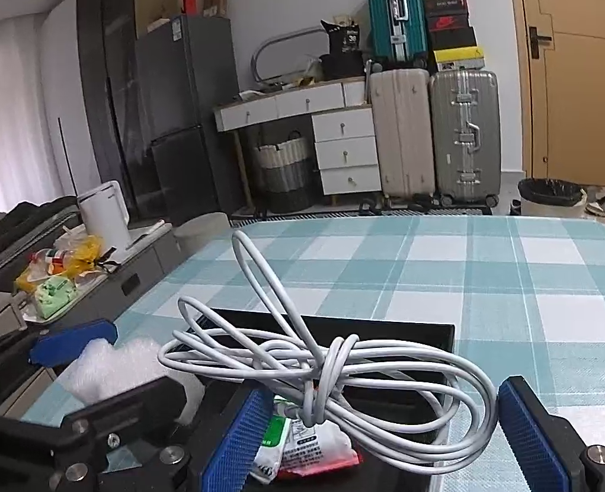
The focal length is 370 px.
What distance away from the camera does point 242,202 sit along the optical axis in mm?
2547

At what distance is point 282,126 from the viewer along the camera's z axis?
7.874 ft

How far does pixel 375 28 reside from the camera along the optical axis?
165.7 cm

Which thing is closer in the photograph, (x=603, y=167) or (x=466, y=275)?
(x=466, y=275)

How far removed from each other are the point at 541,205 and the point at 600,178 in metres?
1.478

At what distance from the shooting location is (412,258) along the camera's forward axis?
43.4cm

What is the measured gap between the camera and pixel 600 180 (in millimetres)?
1804

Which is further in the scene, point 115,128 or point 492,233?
point 115,128

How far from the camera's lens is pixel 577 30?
1.480 m

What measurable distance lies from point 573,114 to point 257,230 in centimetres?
221.6

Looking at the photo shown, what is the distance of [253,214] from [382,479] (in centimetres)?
227.4

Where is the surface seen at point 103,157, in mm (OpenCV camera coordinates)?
(-1739, -778, 2724)

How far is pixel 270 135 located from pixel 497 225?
2170 millimetres

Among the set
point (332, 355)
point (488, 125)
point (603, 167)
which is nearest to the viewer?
point (332, 355)

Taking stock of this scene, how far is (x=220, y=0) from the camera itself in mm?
2208

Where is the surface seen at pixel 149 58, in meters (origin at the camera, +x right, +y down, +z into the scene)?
(-1.135, -1.305, 2.139)

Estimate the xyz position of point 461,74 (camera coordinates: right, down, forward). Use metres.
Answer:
(0.736, -0.881, 1.547)

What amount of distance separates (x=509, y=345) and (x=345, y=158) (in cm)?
183.6

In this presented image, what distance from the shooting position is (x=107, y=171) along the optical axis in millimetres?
2773

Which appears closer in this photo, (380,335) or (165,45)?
(380,335)

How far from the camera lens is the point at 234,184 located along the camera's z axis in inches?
97.37

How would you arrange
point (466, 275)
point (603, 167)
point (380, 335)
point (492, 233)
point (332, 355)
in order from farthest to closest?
point (603, 167) > point (492, 233) > point (466, 275) > point (380, 335) > point (332, 355)

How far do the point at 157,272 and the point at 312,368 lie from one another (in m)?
1.131
